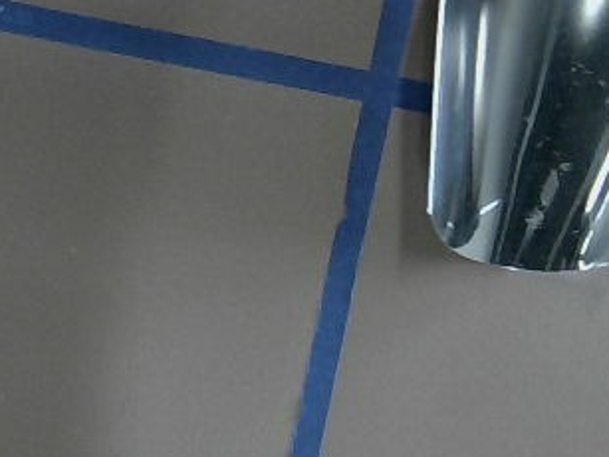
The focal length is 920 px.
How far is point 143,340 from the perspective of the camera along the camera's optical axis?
30.6 cm

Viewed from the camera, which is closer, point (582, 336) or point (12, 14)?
point (12, 14)

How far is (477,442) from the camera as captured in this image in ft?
1.05

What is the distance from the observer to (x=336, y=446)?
0.32 m

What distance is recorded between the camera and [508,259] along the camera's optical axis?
310 millimetres

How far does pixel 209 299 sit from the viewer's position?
30.7cm

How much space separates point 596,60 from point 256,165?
11.0cm

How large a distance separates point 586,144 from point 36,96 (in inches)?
6.99

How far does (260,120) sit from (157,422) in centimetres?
10.8

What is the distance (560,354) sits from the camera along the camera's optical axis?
0.32 metres

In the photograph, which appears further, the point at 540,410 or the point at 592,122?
the point at 540,410

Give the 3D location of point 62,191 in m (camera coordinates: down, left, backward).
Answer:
(-0.012, 0.081, -0.300)

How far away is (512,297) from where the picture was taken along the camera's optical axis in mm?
318

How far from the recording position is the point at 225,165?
305 mm

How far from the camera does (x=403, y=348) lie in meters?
0.32

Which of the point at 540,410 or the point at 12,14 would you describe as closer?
the point at 12,14

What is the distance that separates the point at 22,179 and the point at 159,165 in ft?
0.15

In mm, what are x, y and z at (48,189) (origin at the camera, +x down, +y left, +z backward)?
(-13, 85, -299)

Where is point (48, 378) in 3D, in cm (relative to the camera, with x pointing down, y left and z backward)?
(5.1, 8.7, -30.3)

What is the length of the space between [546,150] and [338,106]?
68mm
